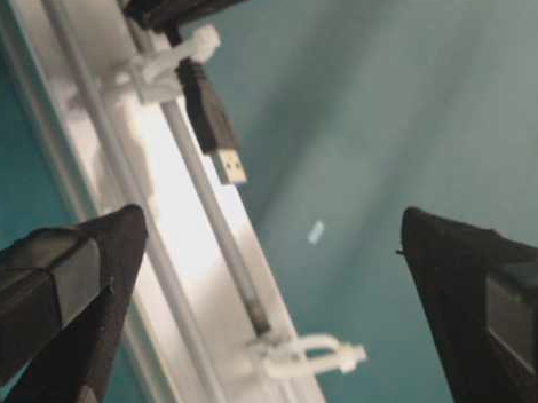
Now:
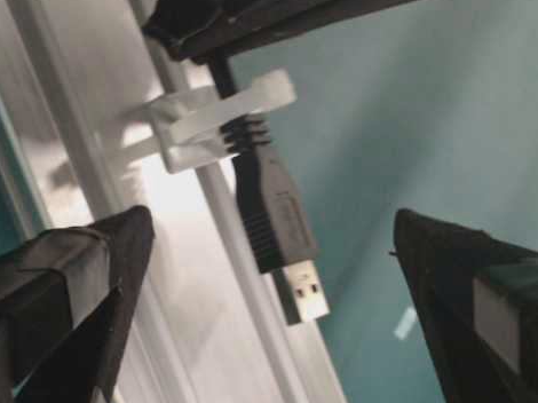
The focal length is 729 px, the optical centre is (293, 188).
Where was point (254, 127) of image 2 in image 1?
[196, 68]
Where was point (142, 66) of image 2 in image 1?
[124, 38]
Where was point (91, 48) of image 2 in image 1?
[90, 25]
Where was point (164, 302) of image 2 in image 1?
[141, 187]
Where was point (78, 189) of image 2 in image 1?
[86, 112]
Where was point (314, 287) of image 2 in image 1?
[237, 165]
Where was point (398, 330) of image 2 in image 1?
[311, 236]
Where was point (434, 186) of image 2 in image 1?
[336, 136]
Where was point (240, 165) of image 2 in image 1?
[187, 90]
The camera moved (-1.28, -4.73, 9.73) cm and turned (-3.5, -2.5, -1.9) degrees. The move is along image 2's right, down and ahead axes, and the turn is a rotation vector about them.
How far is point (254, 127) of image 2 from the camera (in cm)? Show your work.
Match in image 1: (196, 68)
Lens distortion: small
Corrected for the turn = (196, 68) rotated by (3.5, 2.5, 1.9) degrees = (232, 20)
Shift in y = 20 - 127 = -107 px
Pixels from centre = 20 - 188 = -168 px
Depth = (focal length · move down - pixels from centre · move ahead) / shift = (729 · (-4.73) - (-168) · 9.73) / (-107) = (-3448.17 - (-1634.64)) / (-107) = -1813.53 / (-107) = 16.9 cm
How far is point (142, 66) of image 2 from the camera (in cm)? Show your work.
Match in image 1: (124, 38)
Lens distortion: small
Corrected for the turn = (124, 38) rotated by (3.5, 2.5, 1.9) degrees = (161, -13)
Shift in y = -13 - 66 = -79 px
Pixels from centre = -13 - 188 = -201 px
Depth = (focal length · move down - pixels from centre · move ahead) / shift = (729 · (-4.73) - (-201) · 9.73) / (-79) = (-3448.17 - (-1955.73)) / (-79) = -1492.44 / (-79) = 18.9 cm
